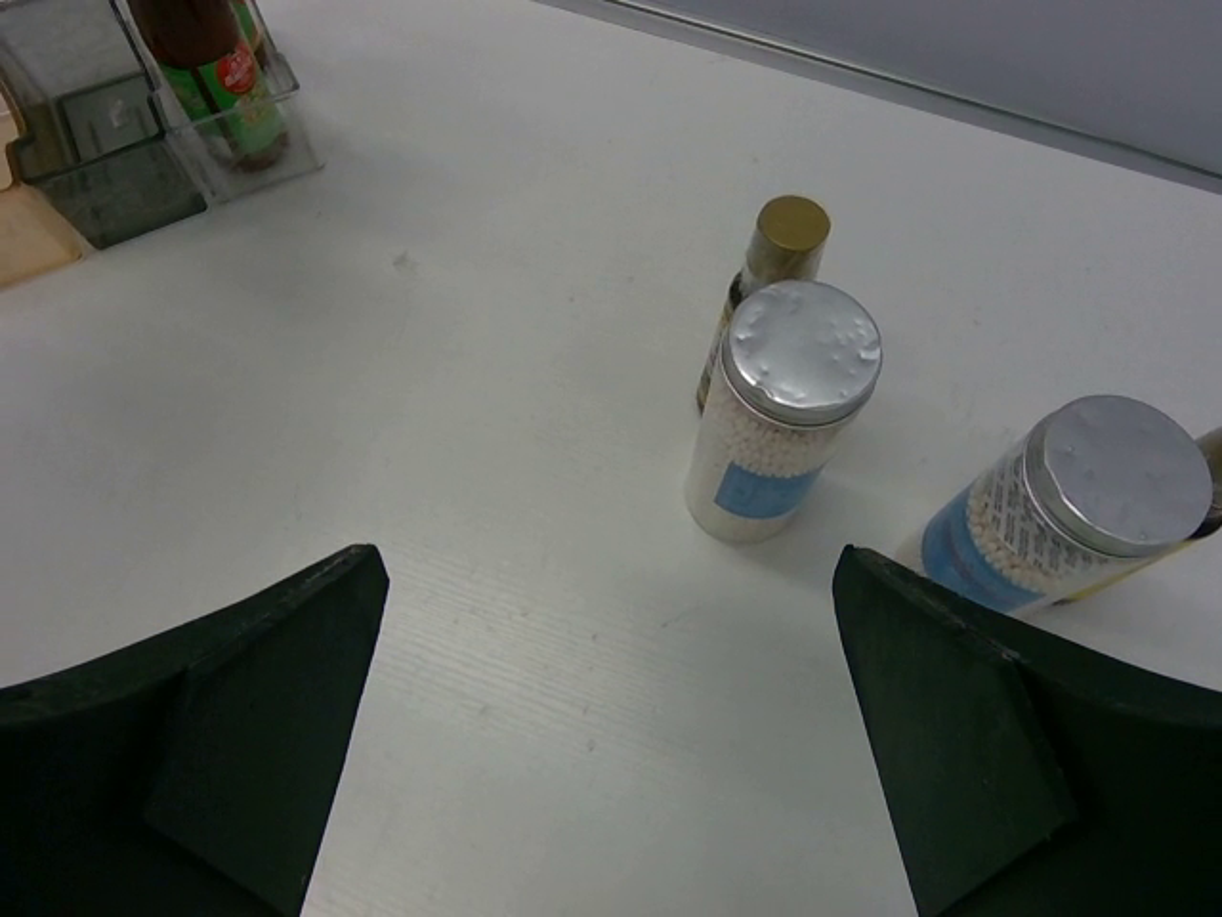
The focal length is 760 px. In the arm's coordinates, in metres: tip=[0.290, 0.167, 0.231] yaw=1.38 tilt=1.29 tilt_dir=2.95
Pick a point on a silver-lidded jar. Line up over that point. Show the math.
Silver-lidded jar: at (799, 354)
Where the gripper would land: (607, 704)
Gap right in the picture ≈ 0.069 m
Gap up in the picture ≈ 0.103 m
Picture right, in the arm's axes = (cos(yaw), sin(yaw)) = (cos(1.38), sin(1.38)) = (0.190, 0.982)
Picture up, in the arm's axes = (-sin(yaw), cos(yaw)) = (-0.982, 0.190)
Move = gap right × picture right + gap up × picture up = 0.069 × (0.190, 0.982) + 0.103 × (-0.982, 0.190) = (-0.088, 0.087) m
Target = tip + move = (0.290, 0.167) + (-0.088, 0.087) = (0.202, 0.254) m
Length of the move = √((-0.088)² + 0.087²) = 0.124 m
Already lined up (within 0.02 m)? 0.124 ≥ 0.02, so no
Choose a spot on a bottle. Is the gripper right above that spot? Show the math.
Bottle: at (197, 42)
Where the gripper would land: (607, 704)
Gap right in the picture ≈ -0.228 m
Gap up in the picture ≈ 0.335 m
Picture right, in the arm's axes = (cos(yaw), sin(yaw)) = (cos(1.38), sin(1.38)) = (0.190, 0.982)
Picture up, in the arm's axes = (-sin(yaw), cos(yaw)) = (-0.982, 0.190)
Move = gap right × picture right + gap up × picture up = -0.228 × (0.190, 0.982) + 0.335 × (-0.982, 0.190) = (-0.372, -0.160) m
Target = tip + move = (0.290, 0.167) + (-0.372, -0.160) = (-0.082, 0.007) m
Length of the move = √((-0.372)² + (-0.160)²) = 0.405 m
Lined up (within 0.02 m)? 0.405 ≥ 0.02, so no
